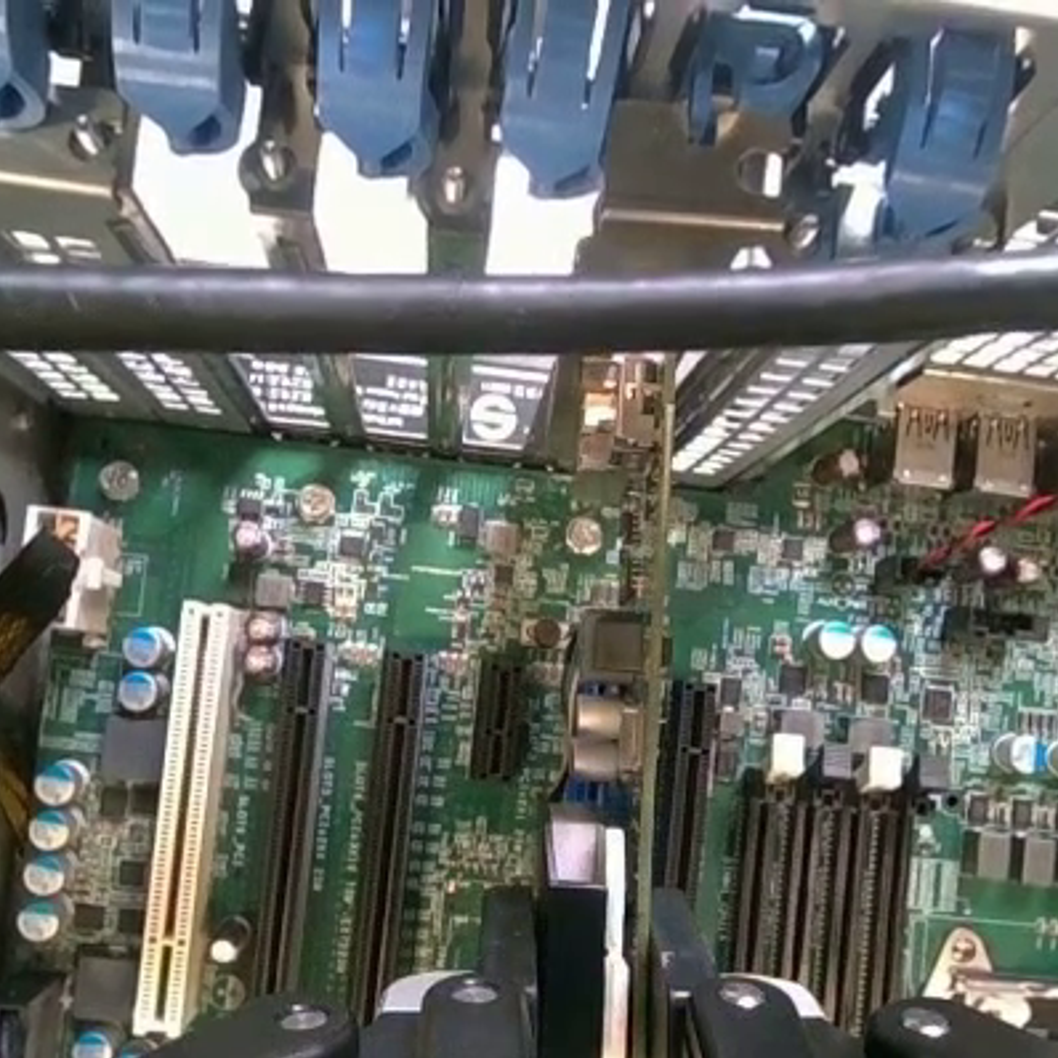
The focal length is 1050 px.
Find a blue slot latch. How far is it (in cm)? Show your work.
Position in the image: (373, 78)
Opposite edges: (317, 89), (429, 89)
Span in pixels = 429 − 317 = 112 px
Physical span ≈ 1.1 cm
Distance from the camera = focal length × physical span ÷ span in pixels = 1050 × 1.1 ÷ 112 = 10.3 cm
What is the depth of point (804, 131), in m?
0.119
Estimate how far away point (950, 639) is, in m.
0.233
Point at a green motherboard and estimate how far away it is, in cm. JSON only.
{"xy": [931, 665], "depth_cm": 23.3}
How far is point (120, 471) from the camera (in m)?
0.222
